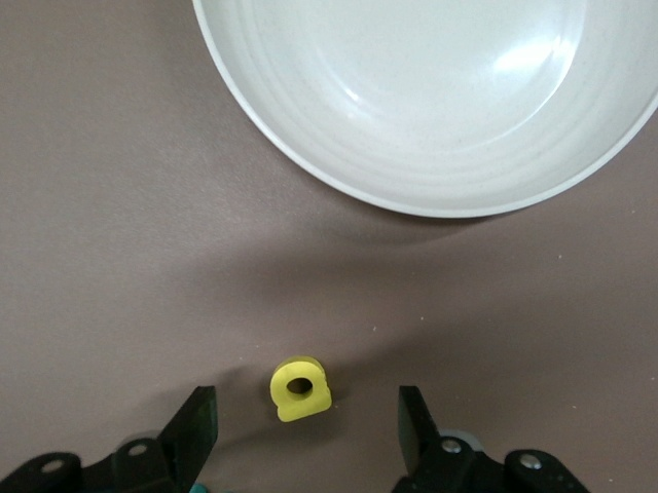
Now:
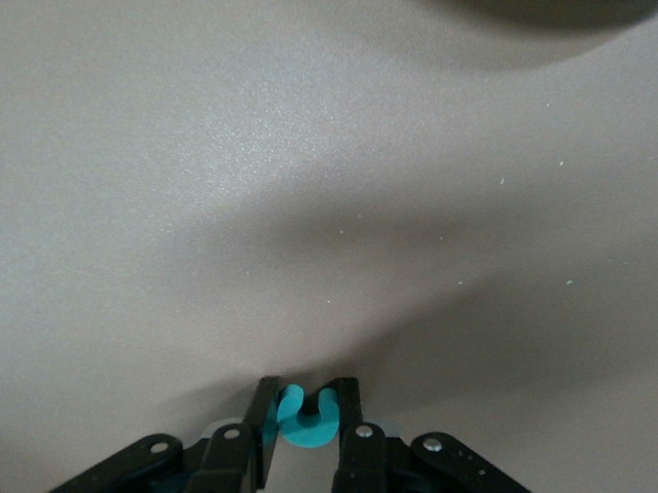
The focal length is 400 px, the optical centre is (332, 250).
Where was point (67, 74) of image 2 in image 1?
[22, 209]
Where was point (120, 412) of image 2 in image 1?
out of view
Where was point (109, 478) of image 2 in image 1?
on the gripper
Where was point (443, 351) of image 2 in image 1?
[318, 463]
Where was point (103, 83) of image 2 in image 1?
[52, 219]
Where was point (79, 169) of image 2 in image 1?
[19, 287]
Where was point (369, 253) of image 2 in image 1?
[262, 377]
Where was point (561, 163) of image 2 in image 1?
[422, 318]
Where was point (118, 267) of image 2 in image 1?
[42, 372]
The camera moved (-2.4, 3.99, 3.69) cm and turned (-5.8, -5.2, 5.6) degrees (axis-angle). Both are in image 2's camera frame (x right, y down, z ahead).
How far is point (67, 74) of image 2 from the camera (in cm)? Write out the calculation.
Match in image 1: (22, 209)
Lens distortion: small
Corrected for the turn = (22, 209) rotated by (5.8, 5.2, -5.6) degrees = (69, 199)
Parallax in y = 199 - 74 = 125 px
Pixels from centre = 199 - 250 = -51 px
Depth = (focal length * move down - pixels from centre * move ahead) / parallax = (400 * 3.99 - (-51) * 3.69) / 125 = (1596 - (-188.19)) / 125 = 1784.19 / 125 = 14.3 cm
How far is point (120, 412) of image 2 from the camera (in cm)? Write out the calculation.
Match in image 1: out of view, so can't triangulate
Depth: about 15.9 cm
